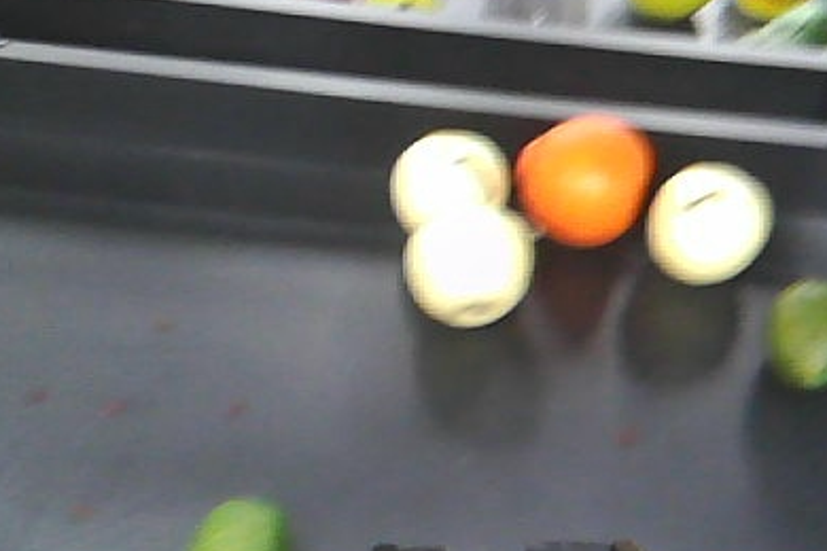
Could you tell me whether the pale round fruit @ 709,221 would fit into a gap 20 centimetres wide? yes
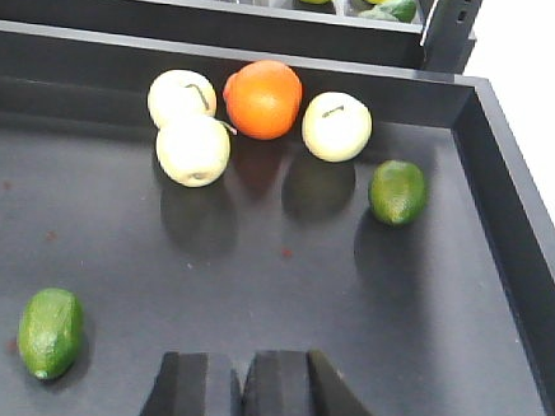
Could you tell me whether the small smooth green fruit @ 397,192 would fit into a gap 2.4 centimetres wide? no
